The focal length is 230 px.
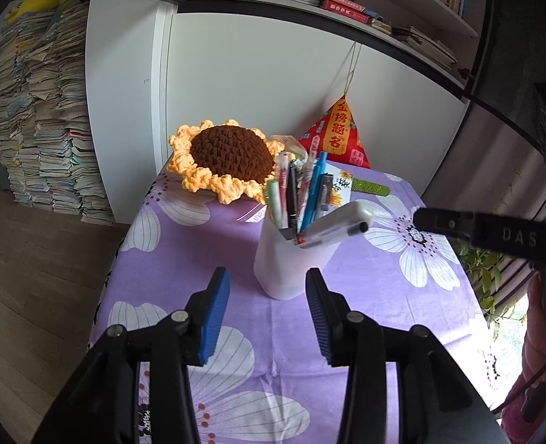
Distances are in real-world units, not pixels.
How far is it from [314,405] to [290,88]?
675 mm

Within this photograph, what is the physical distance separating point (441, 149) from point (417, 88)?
0.313 meters

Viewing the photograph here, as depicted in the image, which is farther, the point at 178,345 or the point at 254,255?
the point at 254,255

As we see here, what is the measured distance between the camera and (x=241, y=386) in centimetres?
16.4

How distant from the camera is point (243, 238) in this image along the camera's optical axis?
294 mm

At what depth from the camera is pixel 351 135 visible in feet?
1.732

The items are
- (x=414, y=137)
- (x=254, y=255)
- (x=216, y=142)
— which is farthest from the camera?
(x=414, y=137)

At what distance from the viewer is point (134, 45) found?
0.351m

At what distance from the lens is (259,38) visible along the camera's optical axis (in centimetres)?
44.2

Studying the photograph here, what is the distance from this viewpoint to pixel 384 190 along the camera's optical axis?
437 millimetres

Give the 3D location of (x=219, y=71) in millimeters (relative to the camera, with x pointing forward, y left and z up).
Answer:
(501, 145, 406)

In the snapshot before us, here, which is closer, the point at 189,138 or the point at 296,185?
the point at 296,185

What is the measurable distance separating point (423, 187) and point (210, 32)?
1.008m

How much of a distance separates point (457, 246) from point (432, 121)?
46.2cm

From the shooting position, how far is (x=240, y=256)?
0.895 ft

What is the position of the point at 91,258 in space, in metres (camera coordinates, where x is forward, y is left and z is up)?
(0.710, 0.762, -0.159)

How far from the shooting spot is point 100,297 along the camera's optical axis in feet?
2.039

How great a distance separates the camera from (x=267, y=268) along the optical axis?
0.711 feet

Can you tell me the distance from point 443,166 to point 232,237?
3.272 feet

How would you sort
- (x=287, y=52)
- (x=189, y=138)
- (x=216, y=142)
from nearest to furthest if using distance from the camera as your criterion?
(x=216, y=142) < (x=189, y=138) < (x=287, y=52)

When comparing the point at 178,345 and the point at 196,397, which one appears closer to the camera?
the point at 178,345

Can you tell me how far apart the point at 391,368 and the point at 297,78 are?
0.663 m

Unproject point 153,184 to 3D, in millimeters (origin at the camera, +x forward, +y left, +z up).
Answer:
(328, 194, 60)
